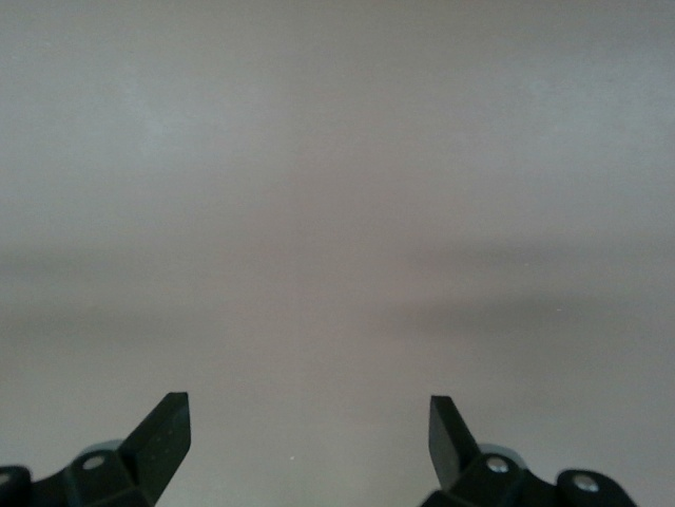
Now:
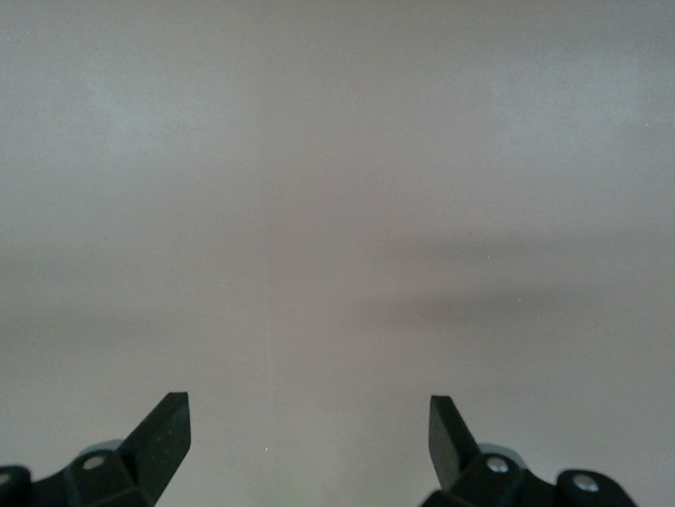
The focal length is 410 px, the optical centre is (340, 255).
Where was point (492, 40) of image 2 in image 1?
[533, 37]
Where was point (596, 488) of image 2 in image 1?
on the gripper
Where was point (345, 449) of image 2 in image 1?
[372, 460]
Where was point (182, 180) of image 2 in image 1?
[213, 182]
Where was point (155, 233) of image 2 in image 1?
[185, 236]
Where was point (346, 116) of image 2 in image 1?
[379, 118]
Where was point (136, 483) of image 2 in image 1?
on the gripper
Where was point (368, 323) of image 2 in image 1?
[399, 331]
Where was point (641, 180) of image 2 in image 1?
out of view
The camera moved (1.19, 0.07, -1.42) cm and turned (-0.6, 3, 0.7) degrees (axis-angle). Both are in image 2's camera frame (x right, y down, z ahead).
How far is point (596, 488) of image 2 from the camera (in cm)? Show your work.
In image 1: it moves with the camera, so can't triangulate
Depth ≈ 9.2 cm
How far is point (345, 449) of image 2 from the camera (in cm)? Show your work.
In image 1: (372, 460)
Lens distortion: small
With the camera's turn undone = (372, 460) rotated by (0.6, -3, -0.7) degrees = (353, 454)
Disparity in x = 353 − 345 = 8 px, too small to triangulate
Depth ≈ 61.2 cm
